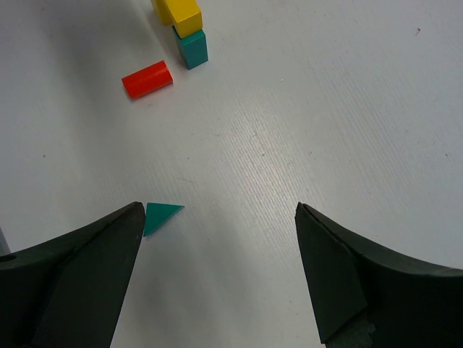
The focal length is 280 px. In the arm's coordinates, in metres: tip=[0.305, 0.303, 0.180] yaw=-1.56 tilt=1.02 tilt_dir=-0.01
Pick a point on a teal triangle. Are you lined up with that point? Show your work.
Teal triangle: at (160, 214)
Where the gripper would land if it went straight down: (220, 213)
Offset right in the picture ≈ -0.059 m
Offset up in the picture ≈ -0.002 m
Picture right, in the arm's axes = (cos(yaw), sin(yaw)) = (cos(-1.56), sin(-1.56)) = (0.011, -1.000)
Picture up, in the arm's axes = (-sin(yaw), cos(yaw)) = (1.000, 0.011)
Move = offset right × picture right + offset up × picture up = -0.059 × (0.011, -1.000) + (-0.002) × (1.000, 0.011) = (-0.003, 0.059) m
New position = tip + move = (0.305, 0.303) + (-0.003, 0.059) = (0.302, 0.362) m
Length of the move = √((-0.003)² + 0.059²) = 0.059 m
Lined up (within 0.02 m)? 0.059 ≥ 0.02, so no
